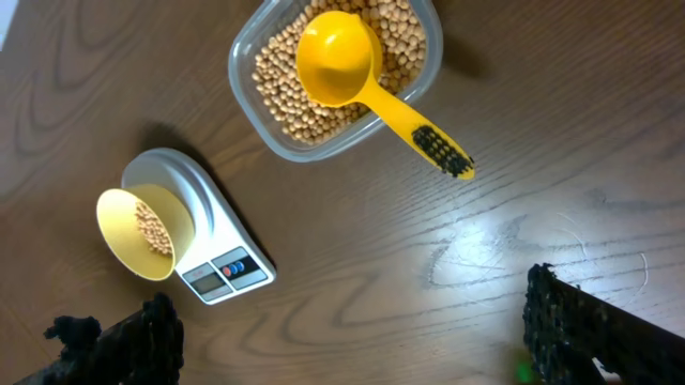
the bowl seen at <153, 265> breadth: 11.8cm.
the smooth yellow plastic scoop camera range: 25.7cm.
